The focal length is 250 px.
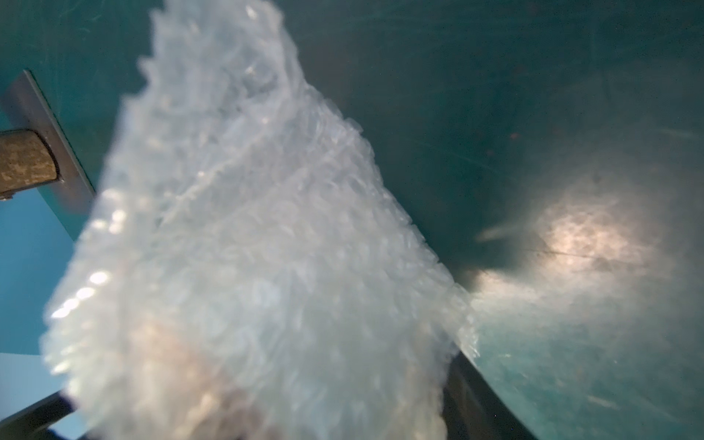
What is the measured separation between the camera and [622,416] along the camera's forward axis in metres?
0.105

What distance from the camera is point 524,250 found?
0.098 metres

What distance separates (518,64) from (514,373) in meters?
0.125

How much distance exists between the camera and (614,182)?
76mm

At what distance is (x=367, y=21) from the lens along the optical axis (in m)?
0.084

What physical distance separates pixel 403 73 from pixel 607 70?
2.19 inches

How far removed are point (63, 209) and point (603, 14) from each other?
57.4 centimetres

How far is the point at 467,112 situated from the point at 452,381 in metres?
0.080

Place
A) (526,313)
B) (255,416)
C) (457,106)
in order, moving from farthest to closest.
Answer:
(526,313) > (457,106) > (255,416)

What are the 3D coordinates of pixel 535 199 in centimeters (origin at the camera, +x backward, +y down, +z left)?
(-8.9, -0.7, -6.5)

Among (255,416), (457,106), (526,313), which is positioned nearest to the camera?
(255,416)

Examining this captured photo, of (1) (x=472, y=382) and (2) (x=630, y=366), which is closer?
(1) (x=472, y=382)

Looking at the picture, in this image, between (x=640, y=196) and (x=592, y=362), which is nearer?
(x=640, y=196)

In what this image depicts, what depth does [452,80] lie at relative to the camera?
0.083 meters

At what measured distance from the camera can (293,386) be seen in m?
0.065

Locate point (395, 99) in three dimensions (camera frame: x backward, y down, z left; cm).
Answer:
(-9.2, -4.2, -1.6)

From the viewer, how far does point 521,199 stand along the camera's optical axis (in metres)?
0.090

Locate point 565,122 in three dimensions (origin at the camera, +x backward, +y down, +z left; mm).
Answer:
(-75, -28, -65)

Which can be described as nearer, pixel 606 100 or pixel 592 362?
pixel 606 100

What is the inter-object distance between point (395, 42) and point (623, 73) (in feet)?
0.207

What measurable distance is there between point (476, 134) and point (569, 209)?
3.9 centimetres

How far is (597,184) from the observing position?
0.078 m

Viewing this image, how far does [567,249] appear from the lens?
90mm
